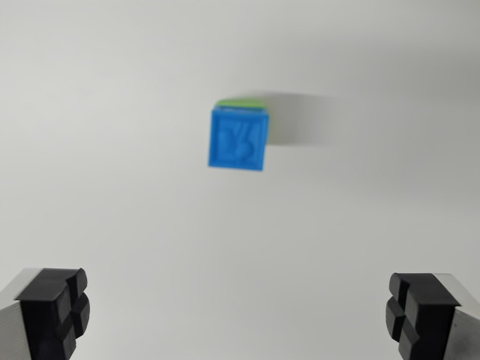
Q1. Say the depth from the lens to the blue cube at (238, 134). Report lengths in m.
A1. 0.358 meters

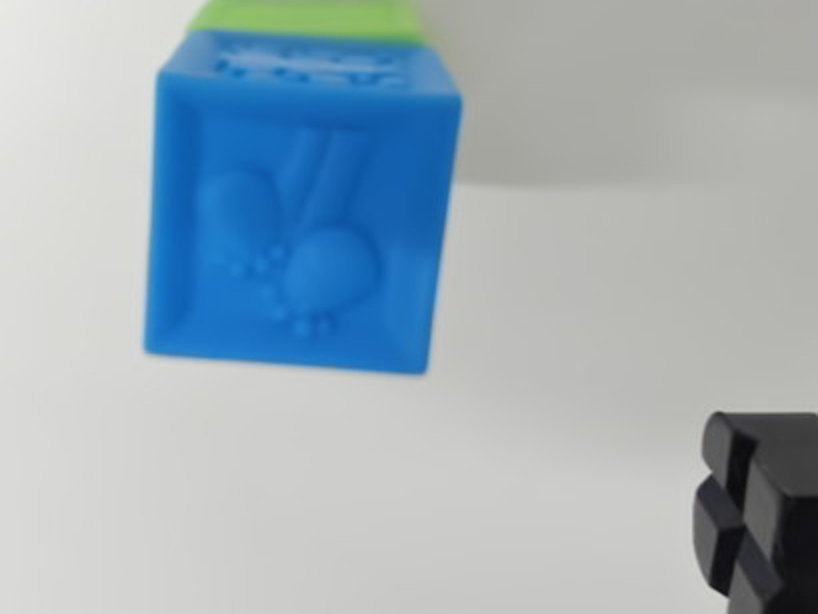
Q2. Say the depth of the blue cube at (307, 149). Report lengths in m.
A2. 0.180 meters

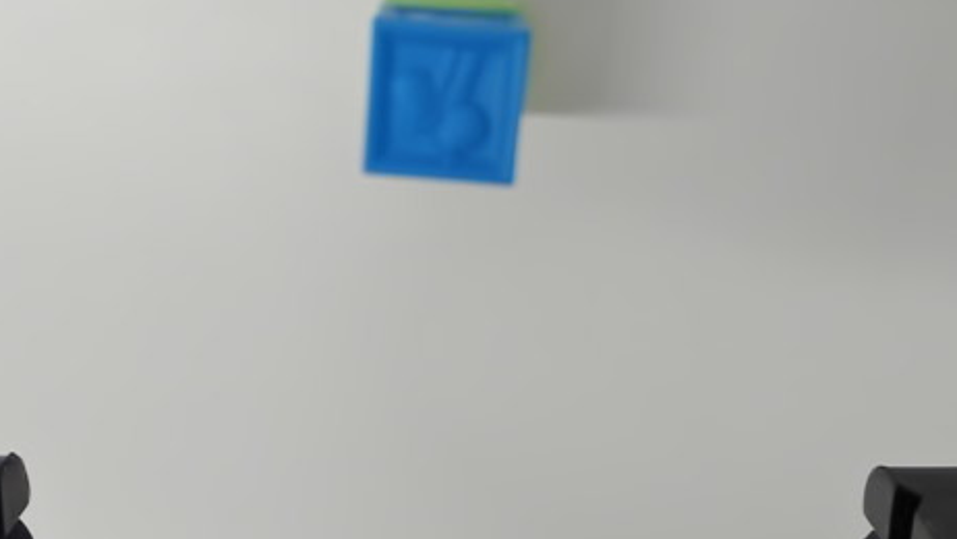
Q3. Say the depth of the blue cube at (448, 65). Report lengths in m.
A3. 0.356 meters

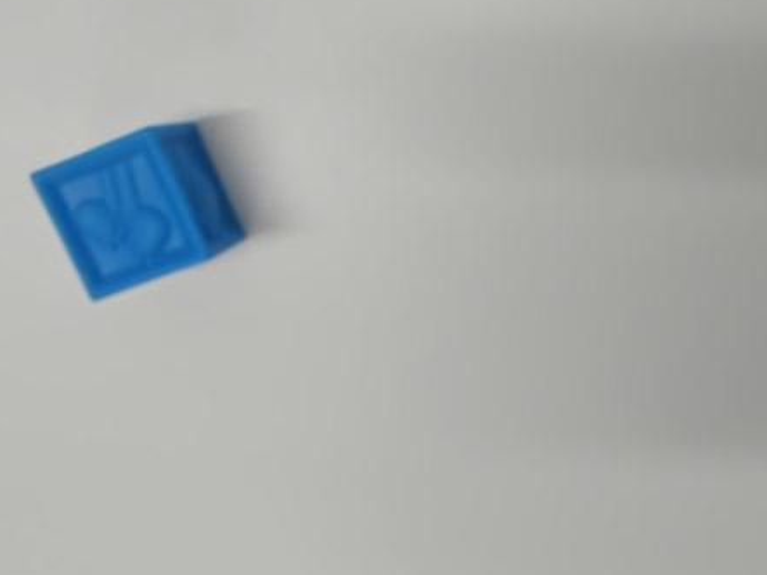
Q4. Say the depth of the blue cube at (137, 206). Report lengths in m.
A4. 0.351 meters

